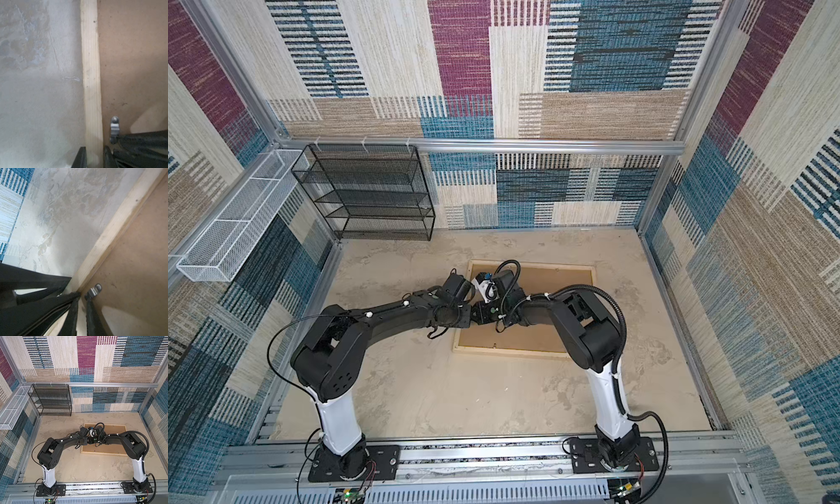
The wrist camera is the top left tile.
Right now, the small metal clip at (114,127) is 1.1 in from the gripper tips.
